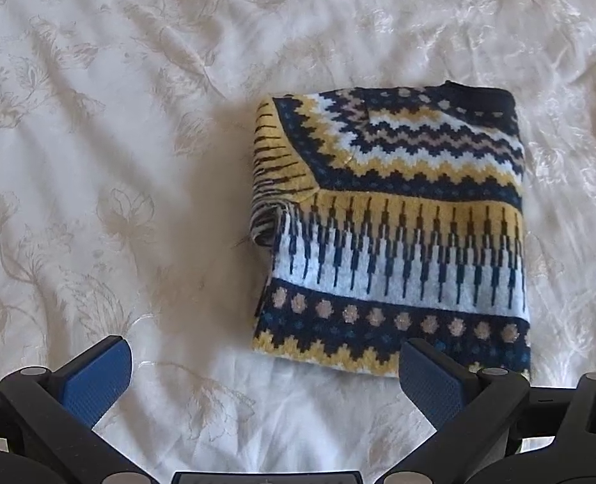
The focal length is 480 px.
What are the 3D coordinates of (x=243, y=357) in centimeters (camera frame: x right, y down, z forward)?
(-3.4, 7.4, 29.8)

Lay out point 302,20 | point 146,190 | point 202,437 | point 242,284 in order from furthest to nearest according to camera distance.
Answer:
point 302,20, point 146,190, point 242,284, point 202,437

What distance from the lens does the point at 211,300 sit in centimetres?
32.1

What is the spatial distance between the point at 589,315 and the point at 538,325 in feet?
0.16

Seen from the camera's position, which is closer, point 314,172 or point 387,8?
point 314,172

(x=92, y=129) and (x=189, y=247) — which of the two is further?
(x=92, y=129)

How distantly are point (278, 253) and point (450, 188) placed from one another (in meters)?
0.14

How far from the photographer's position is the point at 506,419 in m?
0.07

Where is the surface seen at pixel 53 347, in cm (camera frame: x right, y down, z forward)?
(-16.7, 7.3, 29.1)

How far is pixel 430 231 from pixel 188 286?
0.17m

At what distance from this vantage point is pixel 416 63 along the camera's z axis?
463 millimetres

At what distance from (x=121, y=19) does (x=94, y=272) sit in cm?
33.7

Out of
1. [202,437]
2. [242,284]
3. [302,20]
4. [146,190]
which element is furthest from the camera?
[302,20]

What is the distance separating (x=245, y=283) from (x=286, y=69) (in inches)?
9.27

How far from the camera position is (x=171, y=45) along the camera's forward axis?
46.0 cm

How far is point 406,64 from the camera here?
0.46 m

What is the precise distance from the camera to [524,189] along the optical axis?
374mm

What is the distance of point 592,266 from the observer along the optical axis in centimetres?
33.3

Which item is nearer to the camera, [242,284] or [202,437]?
[202,437]

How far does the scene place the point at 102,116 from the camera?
15.83 inches

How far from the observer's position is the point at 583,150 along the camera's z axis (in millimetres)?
407

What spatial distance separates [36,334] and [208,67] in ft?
0.98

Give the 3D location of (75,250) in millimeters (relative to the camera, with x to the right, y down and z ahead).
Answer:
(-169, 7, 334)
